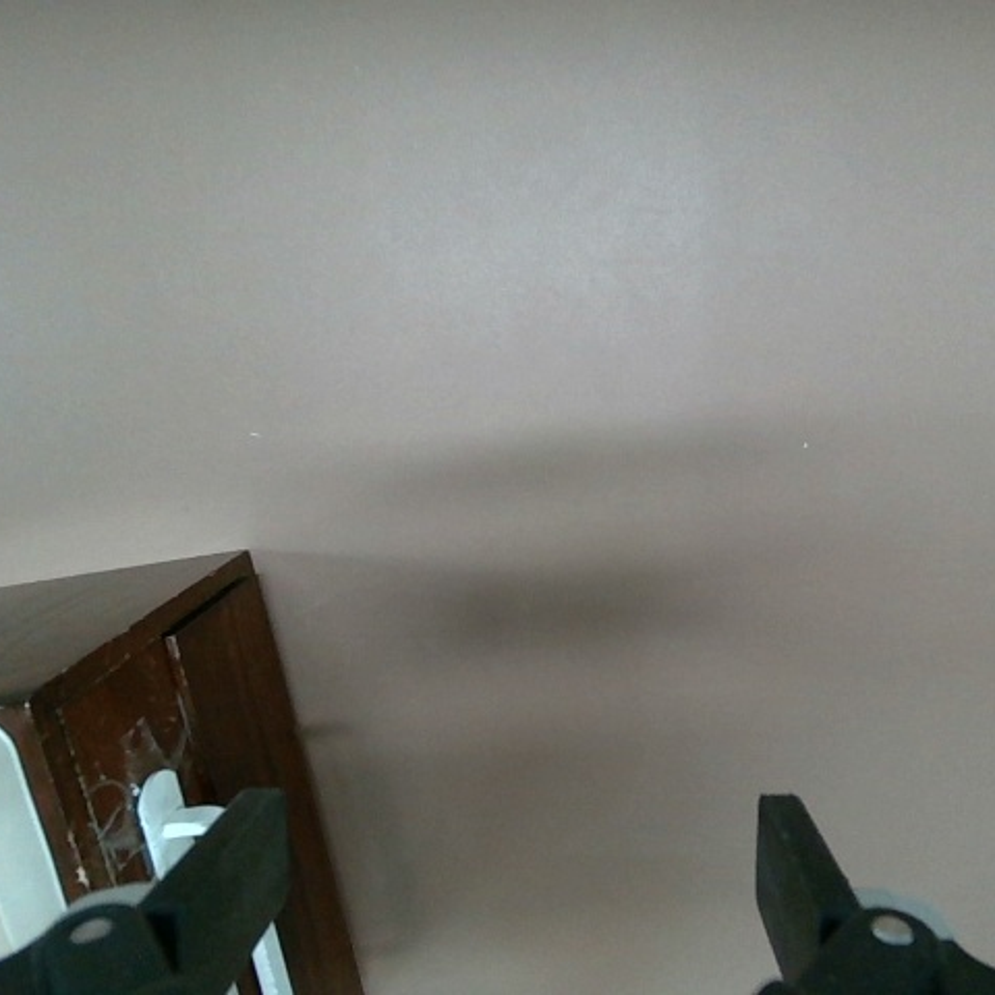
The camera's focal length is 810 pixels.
With the gripper as reference, the handle near (171, 819) sits to the left.
From the end effector fingertips to the drawer near (218, 726) it is 12.8 inches.
The remaining forward travel before the fingers are even with the handle near (171, 819) is 7.1 inches.
